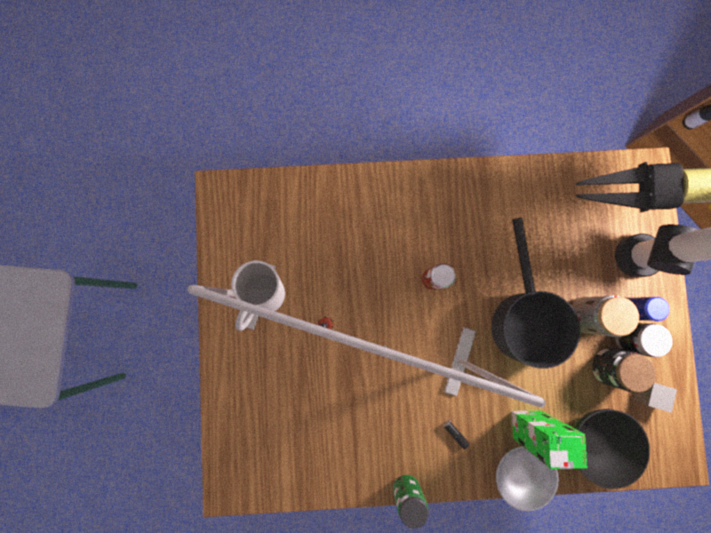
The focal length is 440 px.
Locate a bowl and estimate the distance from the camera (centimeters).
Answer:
(613, 448), 103.5 centimeters

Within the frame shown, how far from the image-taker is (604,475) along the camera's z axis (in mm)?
1005

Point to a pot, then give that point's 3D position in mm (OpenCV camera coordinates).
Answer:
(534,319), at (432, 127, 1062)

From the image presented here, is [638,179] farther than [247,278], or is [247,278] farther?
[638,179]

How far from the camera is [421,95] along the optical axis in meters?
1.973

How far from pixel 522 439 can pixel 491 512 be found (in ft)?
3.488

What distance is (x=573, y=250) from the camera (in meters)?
1.082

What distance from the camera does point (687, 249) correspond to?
876 millimetres

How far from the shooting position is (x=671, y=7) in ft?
6.642

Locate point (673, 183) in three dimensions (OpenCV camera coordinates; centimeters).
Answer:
(58.0, -15.2, 80.5)

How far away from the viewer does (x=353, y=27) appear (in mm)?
1997

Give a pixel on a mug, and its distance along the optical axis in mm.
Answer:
[257,289], 738 mm

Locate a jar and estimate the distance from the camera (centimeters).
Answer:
(646,340), 96.8 centimeters

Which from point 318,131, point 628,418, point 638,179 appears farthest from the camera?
point 318,131

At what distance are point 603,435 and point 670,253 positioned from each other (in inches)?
17.68

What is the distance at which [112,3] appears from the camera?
1.992 m

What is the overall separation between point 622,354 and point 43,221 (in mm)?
2185

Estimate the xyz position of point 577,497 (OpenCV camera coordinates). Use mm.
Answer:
(921, 958, 1831)

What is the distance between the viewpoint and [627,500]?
183.3 cm

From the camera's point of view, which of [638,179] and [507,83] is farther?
[507,83]

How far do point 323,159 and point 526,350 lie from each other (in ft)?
4.072
